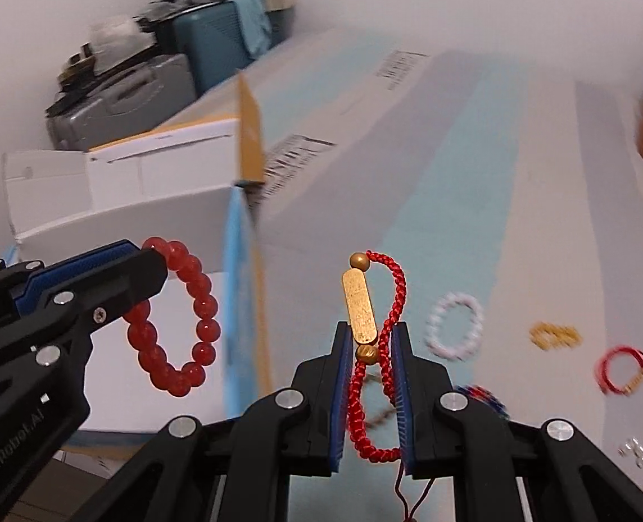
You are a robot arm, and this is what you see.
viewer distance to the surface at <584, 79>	75.7 cm
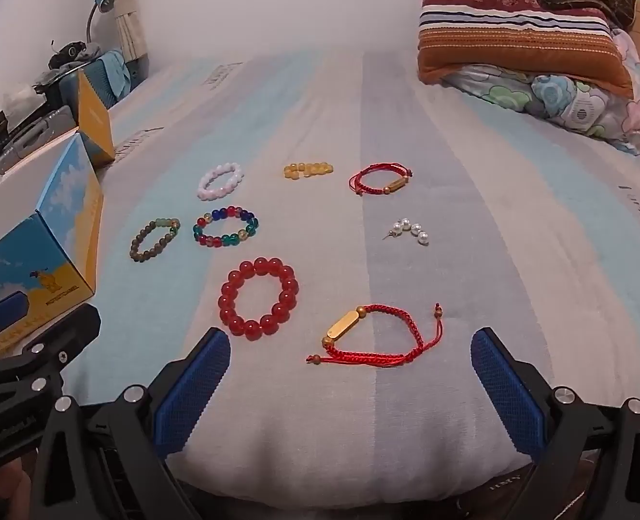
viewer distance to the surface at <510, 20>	49.0 cm
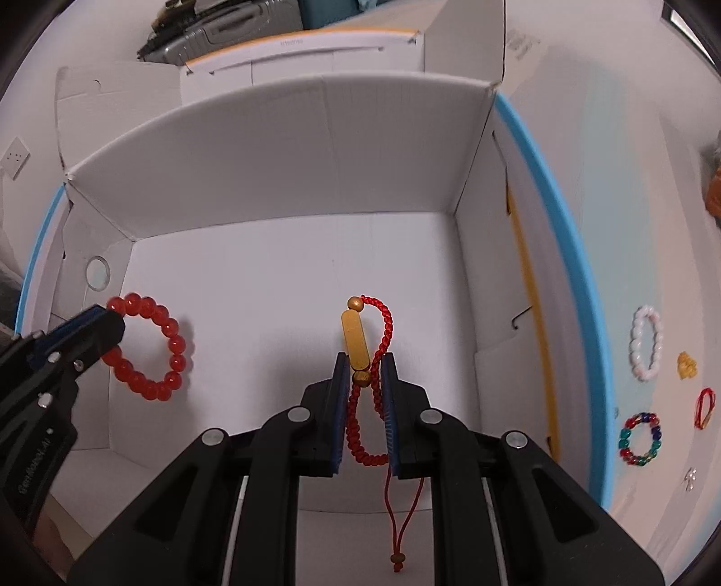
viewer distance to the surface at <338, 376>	10.1 cm
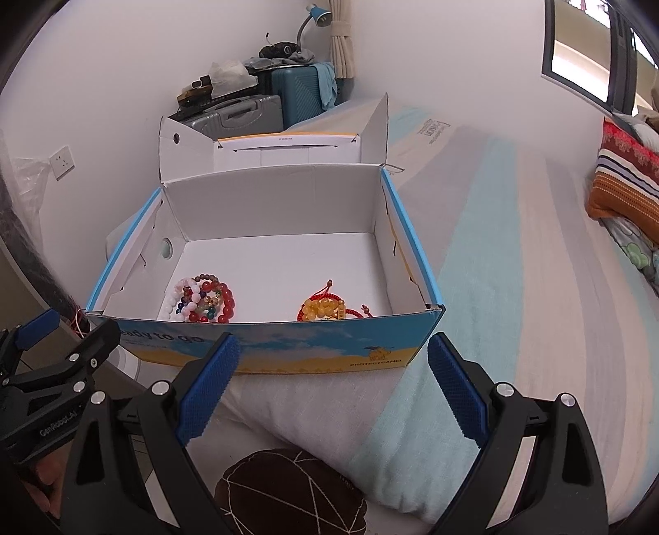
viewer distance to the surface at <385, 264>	32.8 cm
